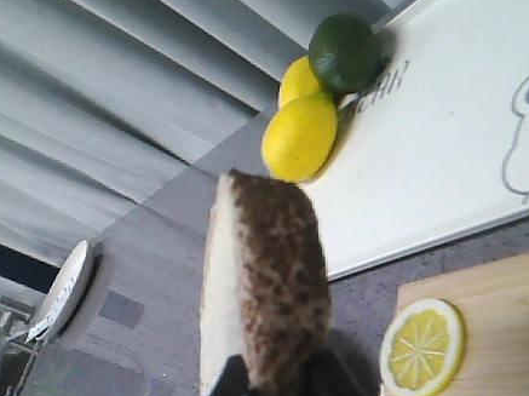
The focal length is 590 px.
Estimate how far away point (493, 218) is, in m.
0.338
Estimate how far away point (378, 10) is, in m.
0.654
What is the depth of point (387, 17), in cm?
60.0
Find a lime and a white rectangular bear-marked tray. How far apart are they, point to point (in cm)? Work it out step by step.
Lime: at (345, 59), depth: about 53.2 cm
White rectangular bear-marked tray: at (475, 135), depth: about 40.5 cm
Gap in the image plane: about 11.4 cm
Depth gap = 53.2 - 40.5 = 12.7 cm
Total distance = sqrt(gap in the image plane^2 + depth gap^2) = sqrt(11.4^2 + 12.7^2) = 17.1 cm
